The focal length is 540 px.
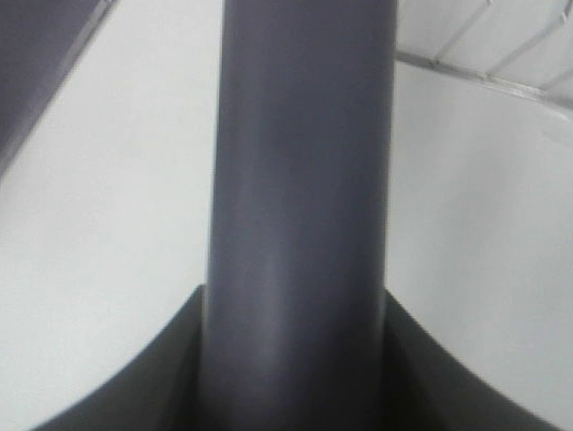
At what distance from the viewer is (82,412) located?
7.2 centimetres

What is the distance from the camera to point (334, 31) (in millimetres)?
77

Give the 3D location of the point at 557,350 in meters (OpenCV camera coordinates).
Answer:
(0.182, 0.090, 0.371)

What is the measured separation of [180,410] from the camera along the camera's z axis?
72 mm

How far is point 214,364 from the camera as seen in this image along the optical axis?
0.284ft

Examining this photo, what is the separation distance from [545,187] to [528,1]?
0.130 metres

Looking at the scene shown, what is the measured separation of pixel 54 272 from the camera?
1.252ft

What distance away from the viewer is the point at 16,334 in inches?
15.10

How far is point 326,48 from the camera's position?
77 millimetres

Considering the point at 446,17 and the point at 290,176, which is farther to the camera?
the point at 446,17

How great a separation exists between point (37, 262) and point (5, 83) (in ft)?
0.423

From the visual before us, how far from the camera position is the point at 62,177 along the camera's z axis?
0.380 m

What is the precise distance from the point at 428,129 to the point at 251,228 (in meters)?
0.320

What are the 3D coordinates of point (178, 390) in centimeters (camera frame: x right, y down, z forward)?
(-1.5, 2.5, 7.8)

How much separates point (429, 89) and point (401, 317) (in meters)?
0.303

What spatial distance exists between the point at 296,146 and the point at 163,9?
1.126 feet

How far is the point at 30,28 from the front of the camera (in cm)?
37.8

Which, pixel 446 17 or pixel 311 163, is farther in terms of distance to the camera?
pixel 446 17

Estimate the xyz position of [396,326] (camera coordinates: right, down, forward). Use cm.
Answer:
(2.0, 2.0, 9.7)

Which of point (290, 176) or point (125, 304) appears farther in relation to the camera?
point (125, 304)

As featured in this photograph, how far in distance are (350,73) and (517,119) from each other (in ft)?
1.089
